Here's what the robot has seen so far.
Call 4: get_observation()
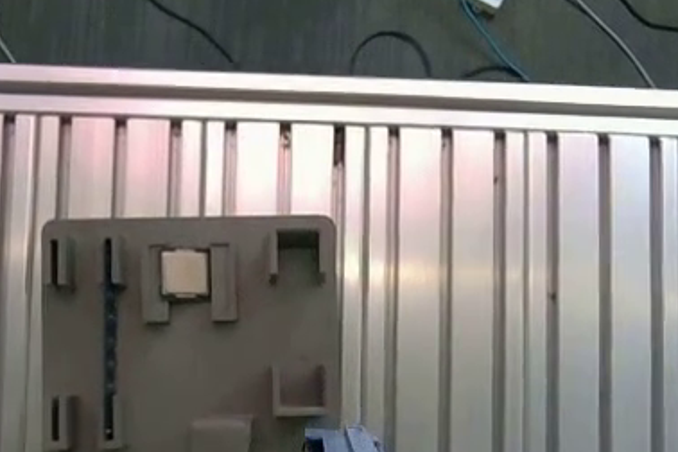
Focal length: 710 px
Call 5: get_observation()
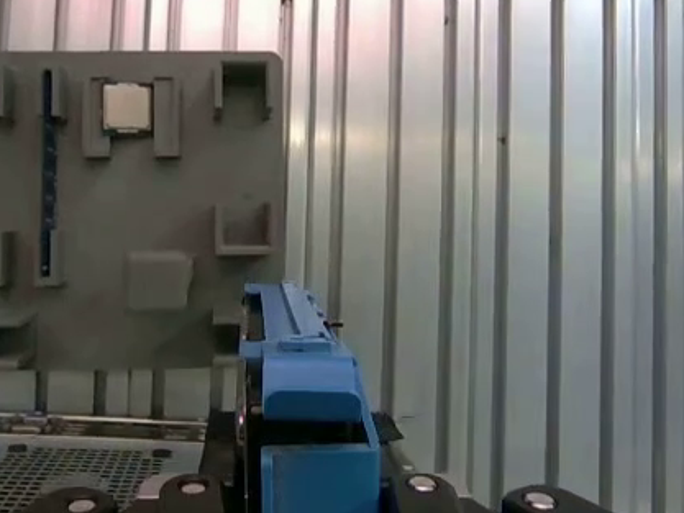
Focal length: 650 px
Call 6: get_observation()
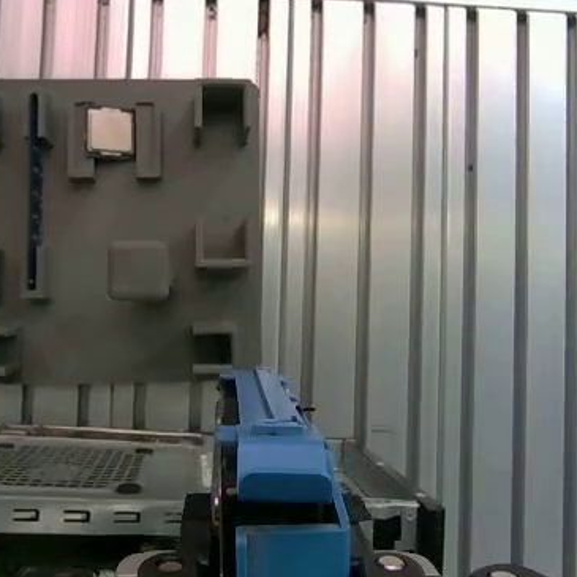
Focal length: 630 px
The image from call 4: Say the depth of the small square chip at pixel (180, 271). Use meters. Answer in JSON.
{"result_m": 0.493}
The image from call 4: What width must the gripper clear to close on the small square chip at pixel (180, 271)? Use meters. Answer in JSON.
{"result_m": 0.033}
